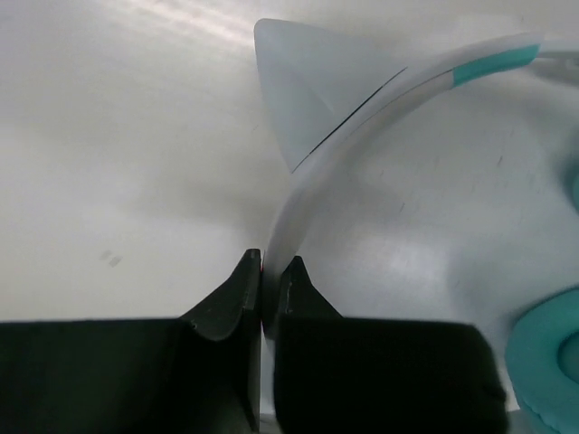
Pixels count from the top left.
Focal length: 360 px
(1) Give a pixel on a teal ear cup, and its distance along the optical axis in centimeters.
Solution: (547, 362), 15.2 cm
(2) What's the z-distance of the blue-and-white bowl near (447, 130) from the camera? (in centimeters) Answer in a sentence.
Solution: I'd need a view that shows the blue-and-white bowl, and this one doesn't.
